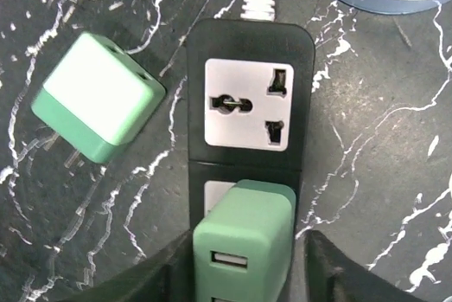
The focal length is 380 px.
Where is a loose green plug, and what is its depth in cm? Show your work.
Position in the image: (98, 95)
Endpoints: (64, 138), (130, 57)
Size in the image = √((130 - 64)² + (138 - 57)²) = 104 px
Actual size ≈ 4.8 cm
Distance = focal length · actual size / size in the image = 380 · 4.8 / 104 = 17.5 cm
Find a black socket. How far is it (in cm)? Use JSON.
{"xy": [248, 42], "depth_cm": 13.7}
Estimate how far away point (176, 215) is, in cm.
20.9
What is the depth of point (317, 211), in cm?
20.3
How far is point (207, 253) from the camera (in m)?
0.120
